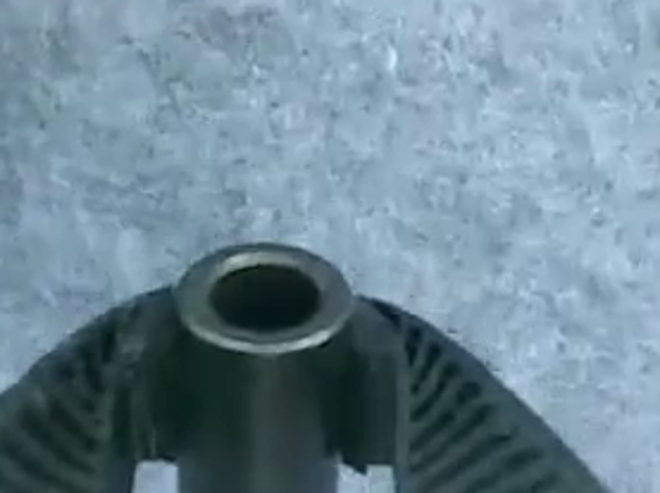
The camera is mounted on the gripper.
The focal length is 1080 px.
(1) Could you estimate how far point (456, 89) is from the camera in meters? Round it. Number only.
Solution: 0.16
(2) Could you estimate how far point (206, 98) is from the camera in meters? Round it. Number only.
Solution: 0.17
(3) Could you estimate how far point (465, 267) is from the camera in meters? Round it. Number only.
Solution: 0.16
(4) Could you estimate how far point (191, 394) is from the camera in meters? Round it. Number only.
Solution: 0.11
